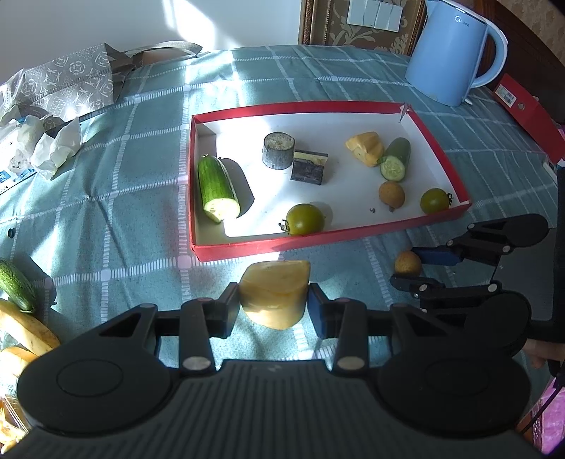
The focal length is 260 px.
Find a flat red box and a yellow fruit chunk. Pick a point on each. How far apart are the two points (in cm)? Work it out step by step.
Flat red box: at (329, 234), depth ≈ 22.6 cm
Yellow fruit chunk: at (275, 293), depth ≈ 13.4 cm
Gap across the image ≈ 5.5 cm
Depth gap = 22.6 - 13.4 = 9.2 cm
Distance = √(gap across the image² + depth gap²) = √(5.5² + 9.2²) = 10.7 cm
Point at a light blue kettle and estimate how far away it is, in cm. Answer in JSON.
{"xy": [448, 53], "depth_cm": 35.6}
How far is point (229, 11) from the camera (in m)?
0.516
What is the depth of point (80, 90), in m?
0.324
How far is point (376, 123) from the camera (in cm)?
35.2
